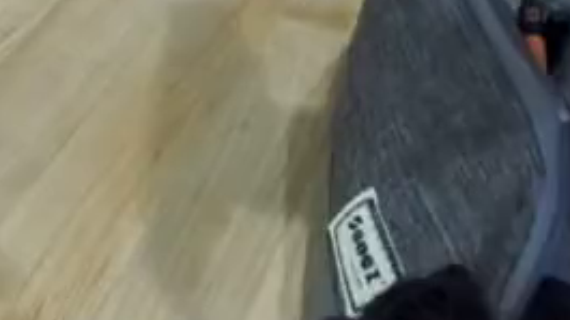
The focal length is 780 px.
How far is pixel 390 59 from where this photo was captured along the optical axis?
227 millimetres

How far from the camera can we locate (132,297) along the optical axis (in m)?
0.258

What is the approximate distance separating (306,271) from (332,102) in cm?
9.2

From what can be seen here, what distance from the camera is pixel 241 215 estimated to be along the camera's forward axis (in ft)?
0.950

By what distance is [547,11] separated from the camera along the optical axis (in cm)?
33.0

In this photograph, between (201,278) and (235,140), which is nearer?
(201,278)

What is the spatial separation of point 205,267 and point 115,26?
0.136 meters

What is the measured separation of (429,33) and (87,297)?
0.137 m

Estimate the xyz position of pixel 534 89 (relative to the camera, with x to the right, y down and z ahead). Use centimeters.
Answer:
(6.3, -1.8, 19.8)

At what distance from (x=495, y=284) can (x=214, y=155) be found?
15.1 centimetres

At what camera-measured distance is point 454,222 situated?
0.647 ft

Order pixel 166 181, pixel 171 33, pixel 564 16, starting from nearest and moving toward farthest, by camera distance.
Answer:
pixel 166 181
pixel 564 16
pixel 171 33

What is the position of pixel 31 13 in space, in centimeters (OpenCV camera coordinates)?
(-11.1, -6.3, 35.3)

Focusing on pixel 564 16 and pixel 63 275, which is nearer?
pixel 63 275

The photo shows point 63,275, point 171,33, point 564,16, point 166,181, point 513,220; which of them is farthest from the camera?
point 171,33

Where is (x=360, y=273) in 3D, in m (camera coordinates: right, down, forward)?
(0.020, 0.030, 0.205)

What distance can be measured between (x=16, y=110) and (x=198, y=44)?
8.6cm

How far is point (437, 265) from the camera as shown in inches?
7.68

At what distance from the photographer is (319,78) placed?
35.0cm

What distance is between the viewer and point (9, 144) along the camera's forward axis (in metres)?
0.298

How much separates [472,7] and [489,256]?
0.229 ft

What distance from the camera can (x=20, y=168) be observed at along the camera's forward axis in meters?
0.291

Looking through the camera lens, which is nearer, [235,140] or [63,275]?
[63,275]
